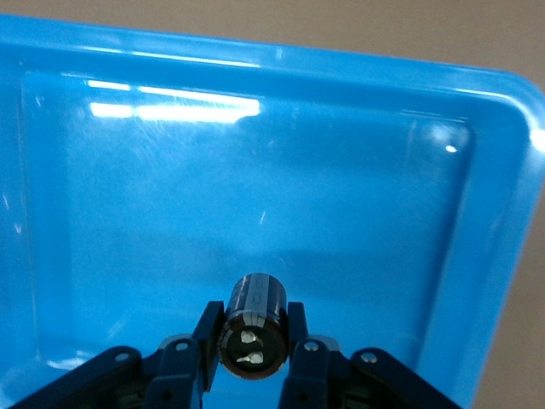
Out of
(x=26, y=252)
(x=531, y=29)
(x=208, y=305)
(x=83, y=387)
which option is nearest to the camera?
(x=83, y=387)

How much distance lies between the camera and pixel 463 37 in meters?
0.186

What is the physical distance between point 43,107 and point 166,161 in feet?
0.273

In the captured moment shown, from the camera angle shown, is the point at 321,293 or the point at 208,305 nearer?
the point at 208,305

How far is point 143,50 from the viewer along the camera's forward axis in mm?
163

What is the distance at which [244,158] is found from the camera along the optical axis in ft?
0.679

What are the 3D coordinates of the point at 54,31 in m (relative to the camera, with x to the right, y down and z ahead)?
(-0.110, -0.088, 0.163)

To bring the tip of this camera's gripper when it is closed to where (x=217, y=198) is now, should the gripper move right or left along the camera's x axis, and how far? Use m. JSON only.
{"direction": "left", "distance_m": 0.027}

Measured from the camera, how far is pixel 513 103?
0.548 ft

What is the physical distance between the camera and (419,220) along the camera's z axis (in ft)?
0.696

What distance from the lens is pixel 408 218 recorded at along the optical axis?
212mm

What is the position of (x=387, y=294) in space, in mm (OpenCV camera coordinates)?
(77, 59, 225)

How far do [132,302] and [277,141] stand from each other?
15.4 cm

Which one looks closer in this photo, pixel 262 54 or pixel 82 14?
pixel 262 54

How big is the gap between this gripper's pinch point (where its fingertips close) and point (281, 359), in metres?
0.035

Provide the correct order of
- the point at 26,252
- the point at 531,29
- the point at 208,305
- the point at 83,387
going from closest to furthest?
the point at 83,387 < the point at 208,305 < the point at 531,29 < the point at 26,252

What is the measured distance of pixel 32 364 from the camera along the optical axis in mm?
247

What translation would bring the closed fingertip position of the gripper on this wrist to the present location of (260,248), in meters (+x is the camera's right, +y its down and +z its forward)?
(0.000, -0.035, 0.057)

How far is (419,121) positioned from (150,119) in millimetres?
164

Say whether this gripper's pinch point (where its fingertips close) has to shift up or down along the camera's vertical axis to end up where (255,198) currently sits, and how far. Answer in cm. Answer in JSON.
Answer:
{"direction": "up", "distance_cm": 6.8}

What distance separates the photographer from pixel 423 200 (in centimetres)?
20.9

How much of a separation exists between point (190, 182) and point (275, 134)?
0.063 metres

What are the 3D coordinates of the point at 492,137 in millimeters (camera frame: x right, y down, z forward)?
(125, -40, 188)

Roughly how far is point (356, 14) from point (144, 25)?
0.123 meters

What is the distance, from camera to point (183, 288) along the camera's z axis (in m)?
0.231

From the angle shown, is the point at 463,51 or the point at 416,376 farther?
the point at 463,51

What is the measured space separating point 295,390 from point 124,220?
17.5 cm
